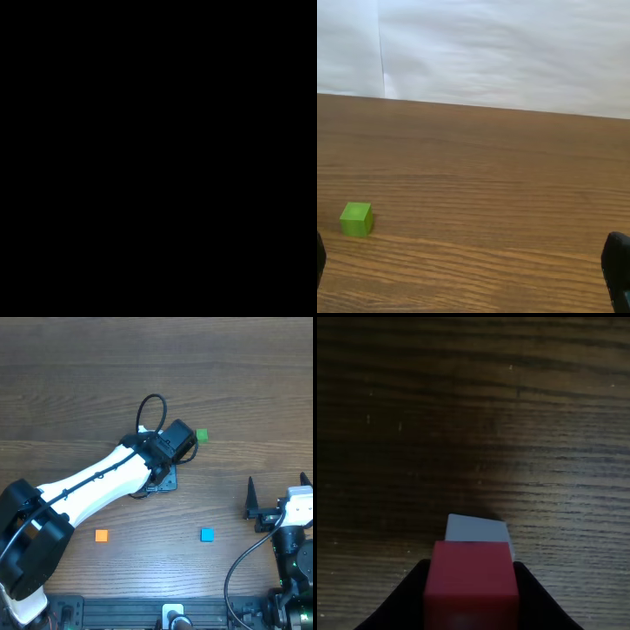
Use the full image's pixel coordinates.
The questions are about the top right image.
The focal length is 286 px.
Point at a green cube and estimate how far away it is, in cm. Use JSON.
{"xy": [355, 218], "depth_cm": 30.5}
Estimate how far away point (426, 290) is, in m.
0.267
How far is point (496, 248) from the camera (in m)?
0.313
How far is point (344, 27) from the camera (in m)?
0.570
